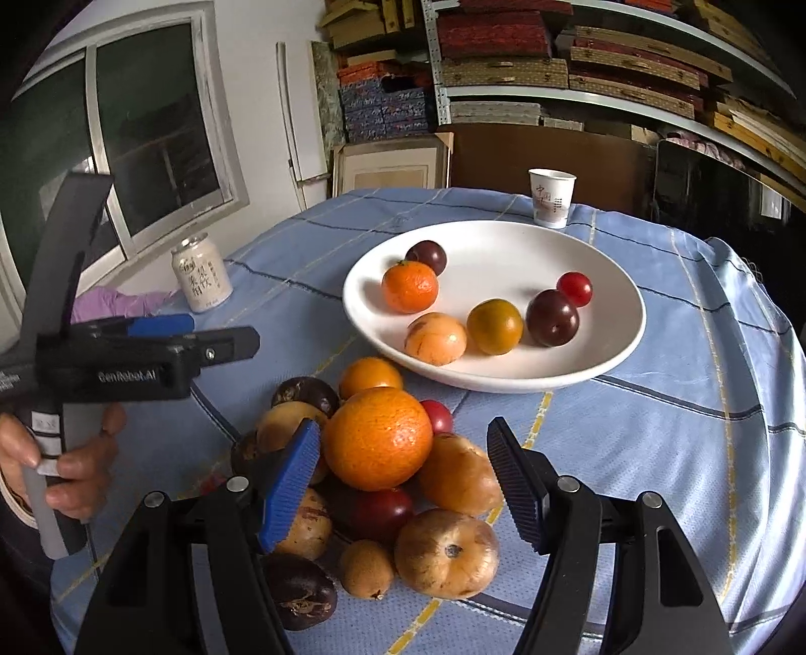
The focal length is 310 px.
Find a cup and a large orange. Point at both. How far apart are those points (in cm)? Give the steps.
Cup: pixel (550, 197), depth ≈ 38.2 cm
Large orange: pixel (378, 439), depth ≈ 11.3 cm
Offset in the image plane ≈ 33.6 cm
Depth offset = 38.2 - 11.3 = 26.9 cm
Distance = √(offset in the image plane² + depth offset²) = √(33.6² + 26.9²) = 43.0 cm
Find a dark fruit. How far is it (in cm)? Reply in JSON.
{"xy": [297, 592], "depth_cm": 9.0}
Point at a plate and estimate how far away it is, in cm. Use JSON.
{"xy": [620, 282], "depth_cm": 23.1}
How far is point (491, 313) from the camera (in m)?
0.19
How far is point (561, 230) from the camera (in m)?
0.41
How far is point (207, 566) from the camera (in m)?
0.11
